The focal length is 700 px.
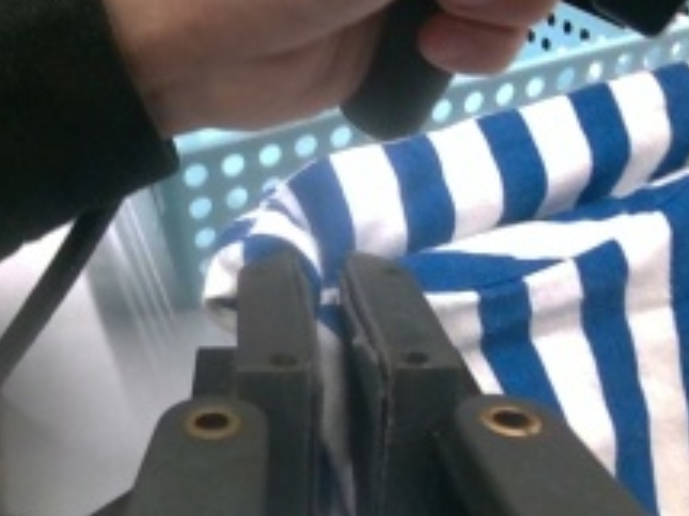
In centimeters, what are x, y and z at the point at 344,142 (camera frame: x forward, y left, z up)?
(29.4, 0.1, 4.8)

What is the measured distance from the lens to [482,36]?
176 millimetres

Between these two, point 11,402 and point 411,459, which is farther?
point 11,402

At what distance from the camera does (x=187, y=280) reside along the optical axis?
0.295 meters

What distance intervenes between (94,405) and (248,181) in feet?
0.356

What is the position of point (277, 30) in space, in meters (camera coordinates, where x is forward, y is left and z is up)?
(0.159, 0.016, 0.052)

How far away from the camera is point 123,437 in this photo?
0.256m

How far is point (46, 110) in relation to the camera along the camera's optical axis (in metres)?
0.158

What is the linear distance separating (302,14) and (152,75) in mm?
40

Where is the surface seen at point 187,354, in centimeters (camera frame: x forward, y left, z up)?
(28.6, 6.6, -4.0)

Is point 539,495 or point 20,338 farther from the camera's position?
point 20,338

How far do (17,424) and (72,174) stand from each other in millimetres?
140

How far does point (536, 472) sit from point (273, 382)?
28 millimetres

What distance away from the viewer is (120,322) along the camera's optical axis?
0.991ft

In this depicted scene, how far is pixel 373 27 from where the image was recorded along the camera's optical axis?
0.183 metres

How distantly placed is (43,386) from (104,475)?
2.20 inches

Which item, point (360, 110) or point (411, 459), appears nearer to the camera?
point (411, 459)

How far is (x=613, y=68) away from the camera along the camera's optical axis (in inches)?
12.76

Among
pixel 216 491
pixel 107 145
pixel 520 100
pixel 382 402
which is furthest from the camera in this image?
pixel 520 100

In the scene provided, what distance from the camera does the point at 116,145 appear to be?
0.169 m

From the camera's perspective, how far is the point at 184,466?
61mm

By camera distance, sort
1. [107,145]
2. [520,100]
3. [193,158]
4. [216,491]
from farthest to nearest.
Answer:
[520,100] > [193,158] > [107,145] > [216,491]

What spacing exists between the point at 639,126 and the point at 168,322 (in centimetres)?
20.1
